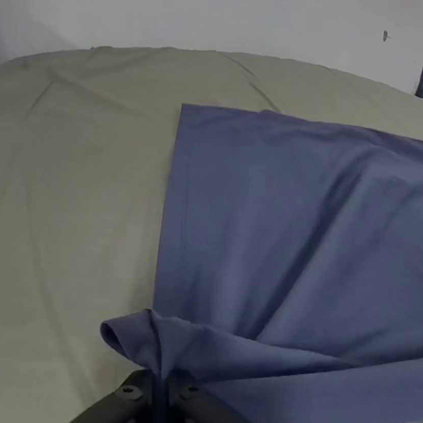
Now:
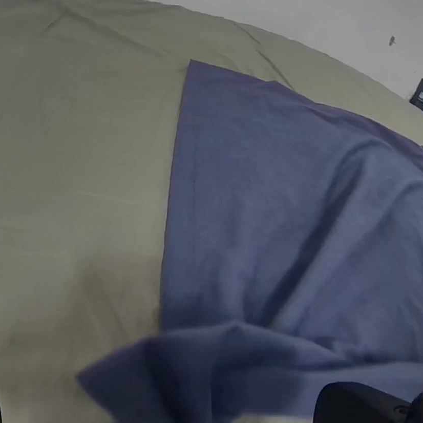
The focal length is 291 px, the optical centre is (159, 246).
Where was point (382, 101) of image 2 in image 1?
[383, 104]
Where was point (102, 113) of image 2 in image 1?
[93, 194]
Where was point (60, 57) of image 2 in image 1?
[51, 132]
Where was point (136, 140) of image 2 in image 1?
[127, 220]
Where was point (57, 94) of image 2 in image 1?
[49, 178]
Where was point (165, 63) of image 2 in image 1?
[153, 120]
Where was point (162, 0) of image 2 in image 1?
[150, 42]
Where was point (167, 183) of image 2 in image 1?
[160, 265]
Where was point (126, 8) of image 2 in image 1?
[114, 61]
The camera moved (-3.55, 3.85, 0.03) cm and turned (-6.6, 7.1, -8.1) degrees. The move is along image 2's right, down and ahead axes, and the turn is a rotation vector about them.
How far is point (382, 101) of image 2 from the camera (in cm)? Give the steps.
In image 1: (383, 104)
Lens distortion: too large to triangulate
Estimated depth ≈ 57.3 cm
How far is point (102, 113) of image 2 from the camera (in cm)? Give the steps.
In image 1: (93, 194)
Lens distortion: too large to triangulate
Estimated depth ≈ 27.9 cm
